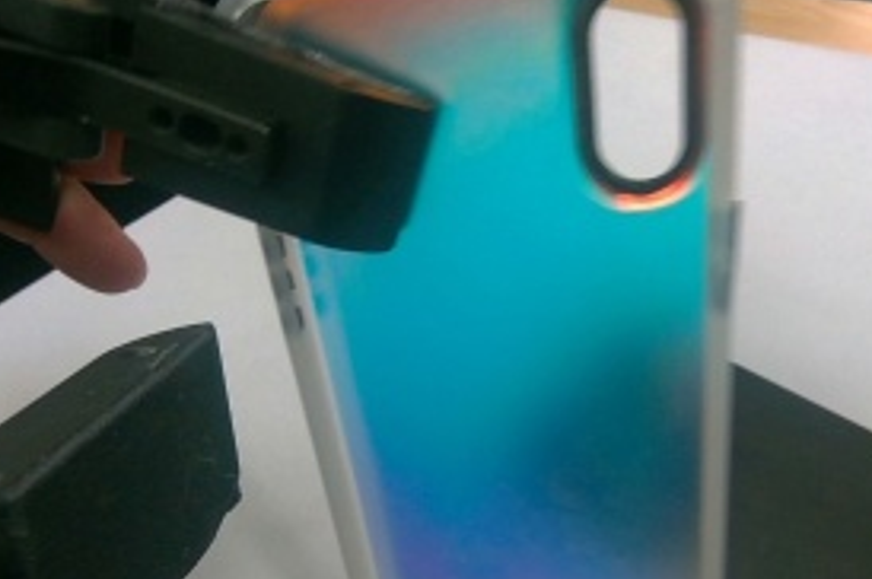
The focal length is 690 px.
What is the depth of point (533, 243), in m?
0.093
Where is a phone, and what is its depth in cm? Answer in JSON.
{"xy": [510, 348], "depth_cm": 10.1}
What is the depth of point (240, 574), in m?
0.245
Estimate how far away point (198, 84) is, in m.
0.077
